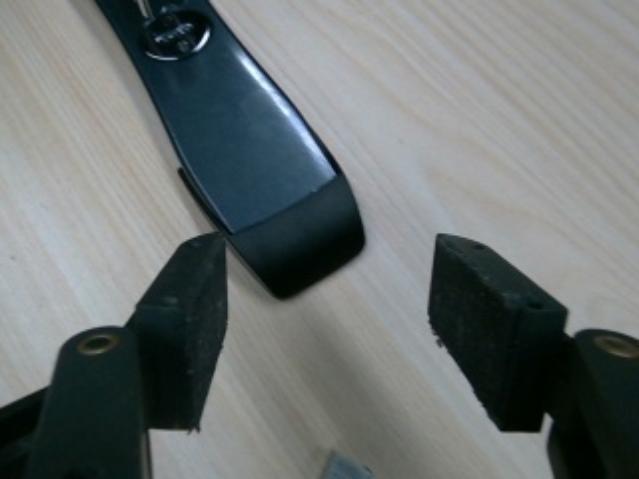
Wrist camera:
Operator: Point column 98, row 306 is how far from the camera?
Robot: 5.8 inches
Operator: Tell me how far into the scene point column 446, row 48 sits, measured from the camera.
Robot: 7.5 inches
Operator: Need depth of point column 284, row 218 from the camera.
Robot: 5.8 inches
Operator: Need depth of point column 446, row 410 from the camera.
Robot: 5.8 inches
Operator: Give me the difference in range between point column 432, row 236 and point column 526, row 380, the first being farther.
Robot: 3.6 inches
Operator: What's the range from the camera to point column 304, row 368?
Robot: 5.8 inches
